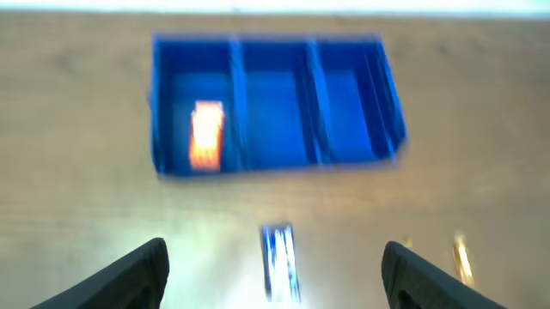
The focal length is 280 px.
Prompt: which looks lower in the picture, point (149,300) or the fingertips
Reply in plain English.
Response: Point (149,300) is lower in the picture.

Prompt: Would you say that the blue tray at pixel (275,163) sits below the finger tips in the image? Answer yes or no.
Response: No.

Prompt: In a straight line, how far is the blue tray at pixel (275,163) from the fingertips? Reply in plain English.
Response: Something like 0.290 m.

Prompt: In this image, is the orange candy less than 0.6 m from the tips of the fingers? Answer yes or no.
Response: Yes.

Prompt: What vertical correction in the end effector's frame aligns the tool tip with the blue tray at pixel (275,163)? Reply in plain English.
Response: It's 0.108 m down.

